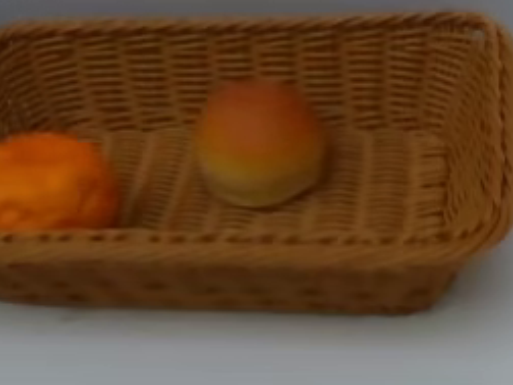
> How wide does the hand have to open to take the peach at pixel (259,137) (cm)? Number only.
6.7
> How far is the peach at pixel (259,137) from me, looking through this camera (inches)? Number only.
23.6
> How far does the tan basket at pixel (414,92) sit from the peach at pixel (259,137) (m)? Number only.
0.105
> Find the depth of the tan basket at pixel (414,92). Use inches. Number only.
25.8
